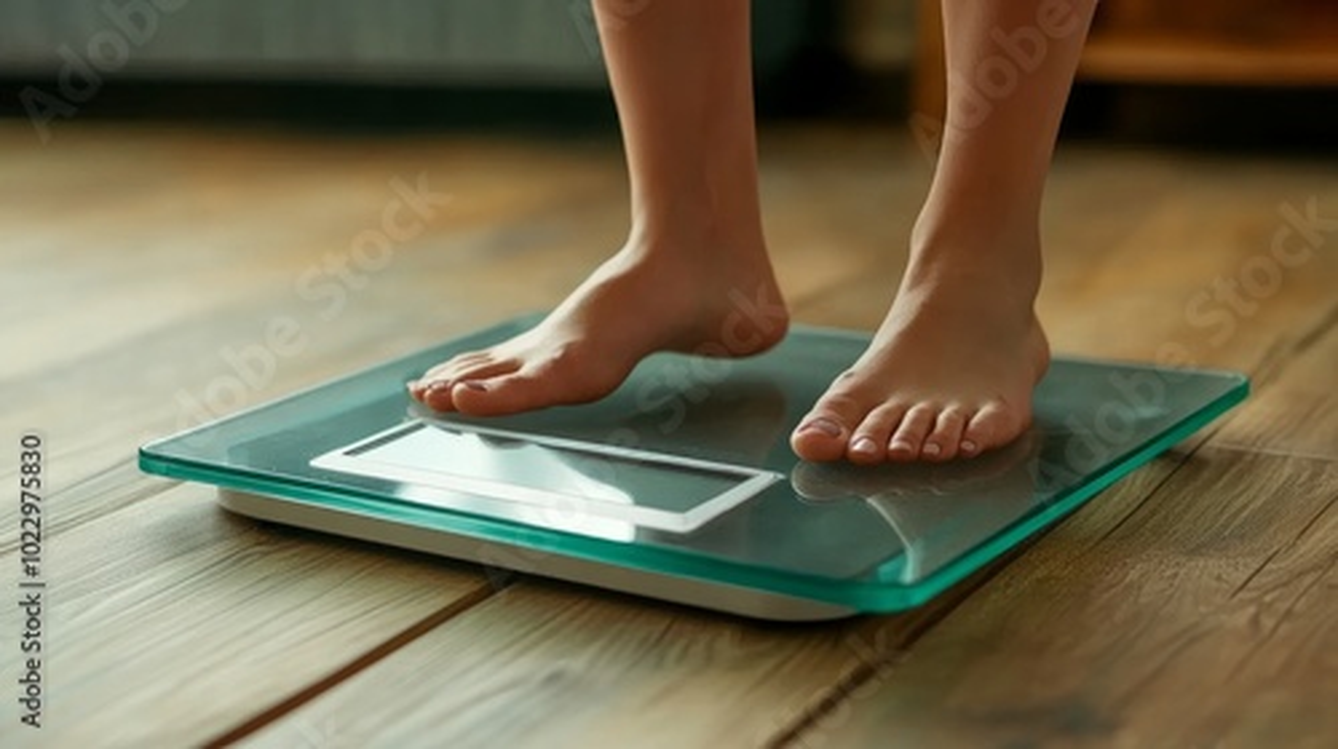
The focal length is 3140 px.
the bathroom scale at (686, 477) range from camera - 1176 mm
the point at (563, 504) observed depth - 1137 mm
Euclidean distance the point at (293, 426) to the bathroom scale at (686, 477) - 175 mm
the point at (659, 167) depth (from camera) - 1327 mm
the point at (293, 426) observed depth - 1252 mm
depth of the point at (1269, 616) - 1111 mm
